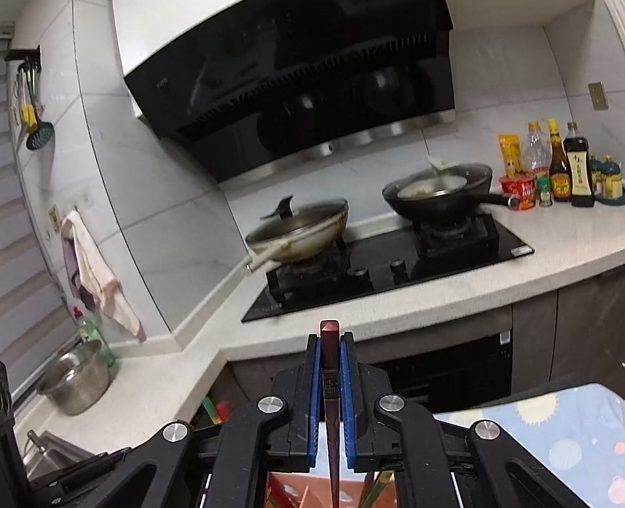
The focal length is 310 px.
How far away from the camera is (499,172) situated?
95.5 centimetres

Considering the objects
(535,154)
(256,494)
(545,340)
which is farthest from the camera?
(535,154)

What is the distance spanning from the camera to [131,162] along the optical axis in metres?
0.73

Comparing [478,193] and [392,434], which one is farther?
[478,193]

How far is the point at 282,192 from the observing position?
45.53 inches

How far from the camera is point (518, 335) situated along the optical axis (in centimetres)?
55.8

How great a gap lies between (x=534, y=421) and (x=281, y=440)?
41.4 cm

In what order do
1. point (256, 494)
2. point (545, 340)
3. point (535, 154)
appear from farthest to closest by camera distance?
point (535, 154) > point (545, 340) > point (256, 494)

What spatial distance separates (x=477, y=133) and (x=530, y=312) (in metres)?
0.69

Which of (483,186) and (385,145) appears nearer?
(483,186)

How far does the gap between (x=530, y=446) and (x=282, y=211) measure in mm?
786

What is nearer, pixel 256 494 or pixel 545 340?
pixel 256 494

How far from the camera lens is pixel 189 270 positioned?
888mm

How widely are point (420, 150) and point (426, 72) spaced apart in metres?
0.30

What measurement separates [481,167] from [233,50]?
0.73 metres

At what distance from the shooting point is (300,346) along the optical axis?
2.125 ft

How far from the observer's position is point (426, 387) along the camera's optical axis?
0.65 meters

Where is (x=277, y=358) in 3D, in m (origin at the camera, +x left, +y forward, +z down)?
(0.083, 0.687, 0.241)

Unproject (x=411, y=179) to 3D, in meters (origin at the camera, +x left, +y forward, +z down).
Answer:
(-0.272, 0.806, -0.209)

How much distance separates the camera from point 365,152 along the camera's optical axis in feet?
3.42

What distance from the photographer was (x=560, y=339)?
1.757ft

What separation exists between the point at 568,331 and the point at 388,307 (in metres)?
0.46

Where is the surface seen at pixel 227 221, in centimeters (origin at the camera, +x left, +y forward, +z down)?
(33.2, 117.0, -12.8)
